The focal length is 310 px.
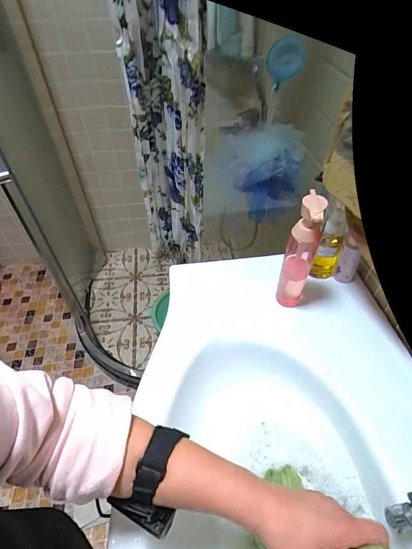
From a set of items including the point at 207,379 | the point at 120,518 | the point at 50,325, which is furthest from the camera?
the point at 50,325

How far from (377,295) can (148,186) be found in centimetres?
51.7

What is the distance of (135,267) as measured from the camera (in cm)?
208.6

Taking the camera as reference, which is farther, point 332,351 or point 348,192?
point 332,351

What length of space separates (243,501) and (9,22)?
1436 mm

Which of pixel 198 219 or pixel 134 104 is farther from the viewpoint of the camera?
pixel 198 219

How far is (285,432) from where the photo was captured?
555mm

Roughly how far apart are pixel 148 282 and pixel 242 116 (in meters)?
1.12

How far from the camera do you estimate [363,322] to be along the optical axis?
0.67 meters

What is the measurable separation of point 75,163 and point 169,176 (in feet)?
4.23

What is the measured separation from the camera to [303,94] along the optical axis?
0.84 m

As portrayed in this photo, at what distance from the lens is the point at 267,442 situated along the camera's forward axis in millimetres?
546

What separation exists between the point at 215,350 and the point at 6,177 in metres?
0.80

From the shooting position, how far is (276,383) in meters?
0.59

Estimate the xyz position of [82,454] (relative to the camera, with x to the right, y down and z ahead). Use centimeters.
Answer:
(-11.0, 16.0, 27.9)

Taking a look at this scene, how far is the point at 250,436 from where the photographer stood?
548 millimetres

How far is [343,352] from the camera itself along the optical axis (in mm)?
682

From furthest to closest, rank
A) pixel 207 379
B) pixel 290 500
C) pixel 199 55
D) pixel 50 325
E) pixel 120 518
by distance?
pixel 50 325 > pixel 207 379 > pixel 199 55 > pixel 120 518 > pixel 290 500

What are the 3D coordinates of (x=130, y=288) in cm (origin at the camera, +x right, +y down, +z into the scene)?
(-46.7, 8.7, 193.0)

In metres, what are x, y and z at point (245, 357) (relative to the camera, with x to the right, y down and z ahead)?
(0.077, 0.161, 0.606)

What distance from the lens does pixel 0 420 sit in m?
0.23

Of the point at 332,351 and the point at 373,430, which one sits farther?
the point at 332,351

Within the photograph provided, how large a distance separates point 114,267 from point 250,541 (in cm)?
177.2
